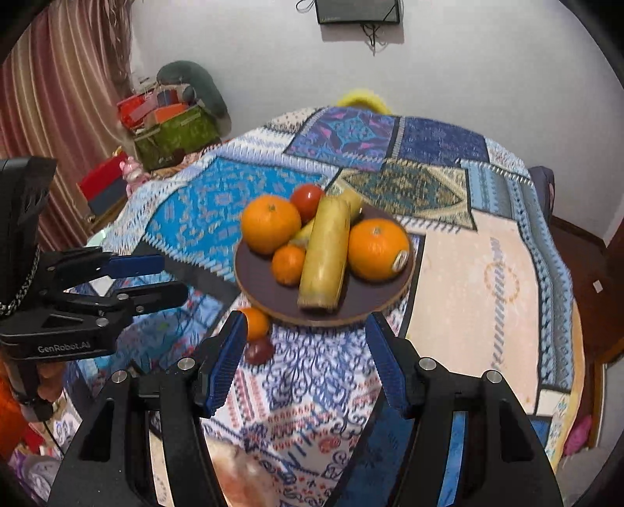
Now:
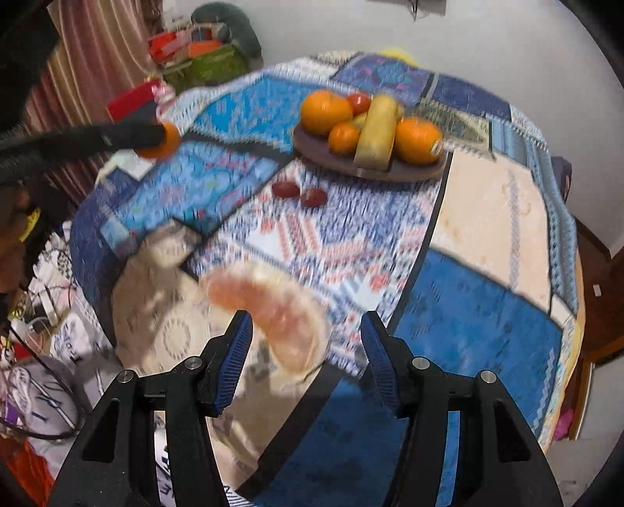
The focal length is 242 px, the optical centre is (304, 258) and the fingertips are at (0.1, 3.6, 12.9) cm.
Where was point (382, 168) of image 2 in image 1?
[330, 308]
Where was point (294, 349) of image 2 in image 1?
out of view
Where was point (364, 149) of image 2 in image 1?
[306, 296]
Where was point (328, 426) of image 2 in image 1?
out of view
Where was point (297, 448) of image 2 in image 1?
out of view
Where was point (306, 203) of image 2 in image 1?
[251, 361]
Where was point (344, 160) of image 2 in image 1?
[289, 296]
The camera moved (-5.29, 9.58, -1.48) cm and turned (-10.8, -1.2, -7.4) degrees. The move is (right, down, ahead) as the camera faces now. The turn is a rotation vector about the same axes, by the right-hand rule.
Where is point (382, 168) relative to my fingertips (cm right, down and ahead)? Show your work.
Same point in image 1: (330, 308)
Lens distortion: too large to triangulate
Depth by eye ≈ 21.8 cm
Right of the camera ≈ 7.6 cm
Down from the camera ≈ -8.9 cm
From the fingertips = (right, down, depth) − fingertips = (7.6, -8.9, 21.8) − (0.1, 3.6, 12.9) = (7.5, -12.5, 8.9) cm
Is that point where the fingertips would close? no
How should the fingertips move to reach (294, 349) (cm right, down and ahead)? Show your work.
Same point in image 1: out of view, so can't triangulate
Depth by eye ≈ 14.3 cm
Right of the camera ≈ -0.6 cm
Down from the camera ≈ 5.6 cm
From the fingertips = (right, down, depth) − fingertips = (-0.6, 5.6, 14.3) − (0.1, 3.6, 12.9) = (-0.7, 2.0, 1.4) cm
Is that point where the fingertips would close? no
